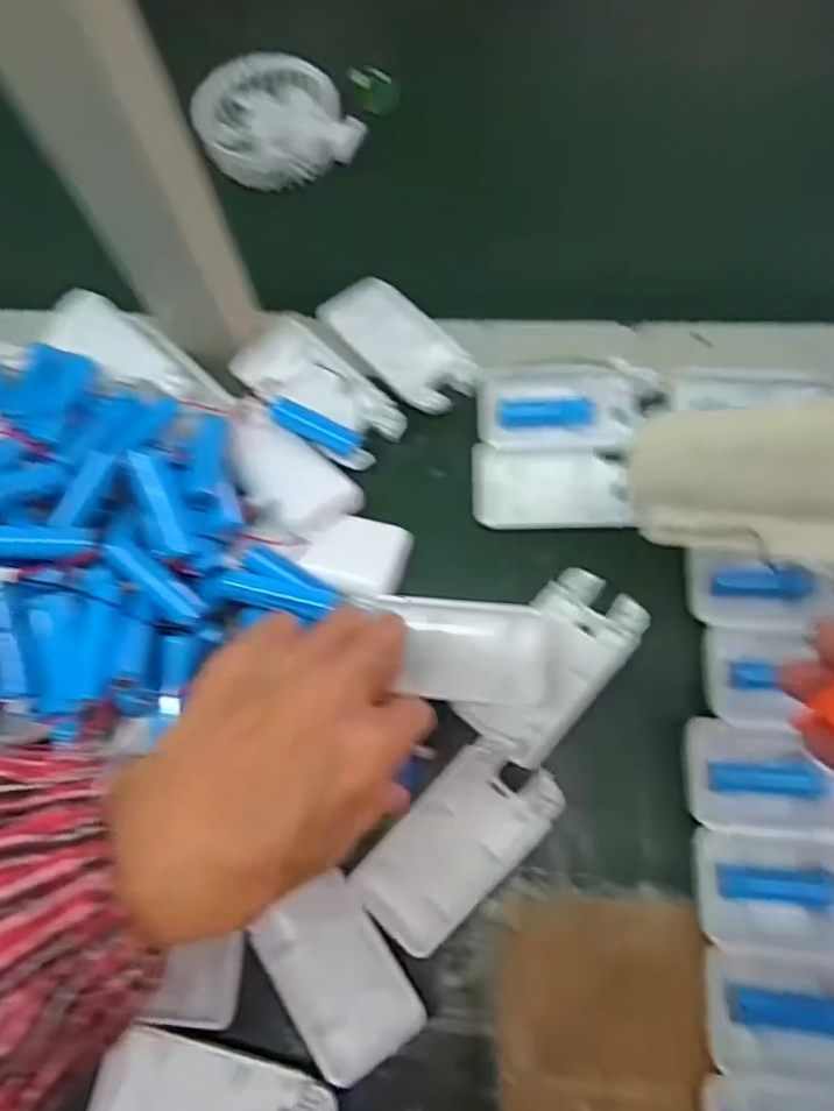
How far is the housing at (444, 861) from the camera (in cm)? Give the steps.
Edges: (543, 769), (390, 937)
Real size ~ 9.7 cm
Size in pixels = sqrt((543 - 390)**2 + (937 - 769)**2) = 227 px
Focal length ~ 650 px
Distance = focal length * real size / size in pixels = 650 * 9.7 / 227 = 27.8 cm
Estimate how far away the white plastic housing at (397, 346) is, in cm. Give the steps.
Edges: (334, 296), (449, 409)
Real size ~ 9.1 cm
Size in pixels = sqrt((449 - 334)**2 + (409 - 296)**2) = 161 px
Distance = focal length * real size / size in pixels = 650 * 9.1 / 161 = 36.7 cm
